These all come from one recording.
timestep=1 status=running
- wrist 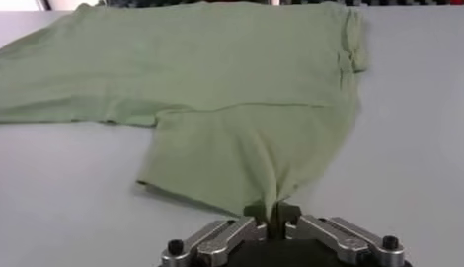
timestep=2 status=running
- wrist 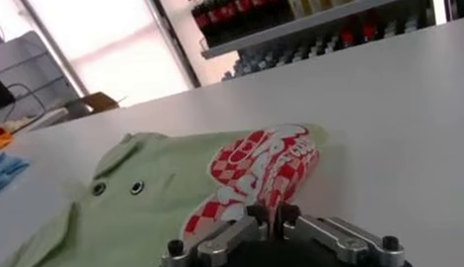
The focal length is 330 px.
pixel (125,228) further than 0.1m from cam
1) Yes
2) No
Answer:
1)
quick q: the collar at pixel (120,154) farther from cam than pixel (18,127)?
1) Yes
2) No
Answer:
2)
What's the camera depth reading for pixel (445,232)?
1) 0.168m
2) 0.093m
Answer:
1)
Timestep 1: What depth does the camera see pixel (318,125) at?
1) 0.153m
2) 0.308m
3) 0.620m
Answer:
2)
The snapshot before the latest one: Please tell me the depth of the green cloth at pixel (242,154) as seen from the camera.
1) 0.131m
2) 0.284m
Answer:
2)
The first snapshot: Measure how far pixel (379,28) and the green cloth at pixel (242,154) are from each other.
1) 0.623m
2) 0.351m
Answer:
2)
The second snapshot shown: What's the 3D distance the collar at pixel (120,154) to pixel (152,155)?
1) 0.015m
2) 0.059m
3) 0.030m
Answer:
2)
